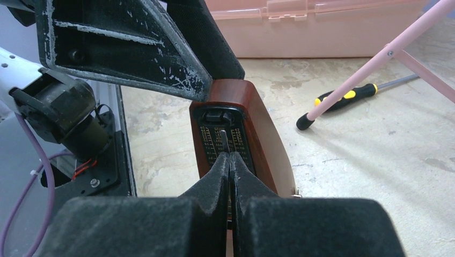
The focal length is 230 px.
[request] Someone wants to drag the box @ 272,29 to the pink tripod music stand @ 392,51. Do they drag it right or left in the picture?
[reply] Right
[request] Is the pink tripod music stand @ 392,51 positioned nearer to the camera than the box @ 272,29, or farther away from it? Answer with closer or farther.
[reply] Closer
